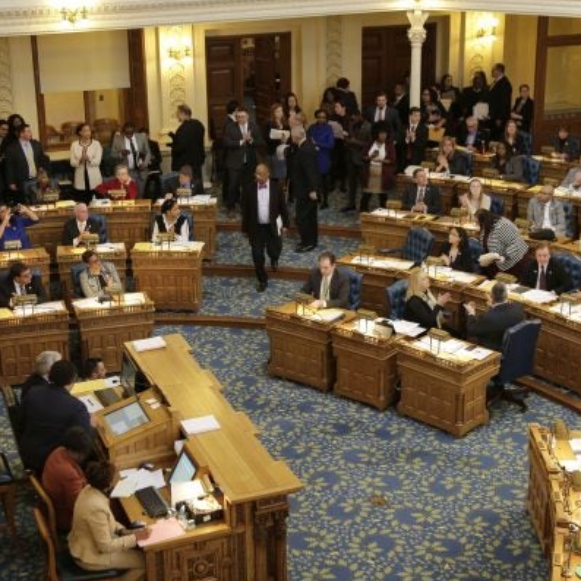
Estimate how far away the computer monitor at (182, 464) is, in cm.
800.0
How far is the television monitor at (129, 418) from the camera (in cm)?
856.2
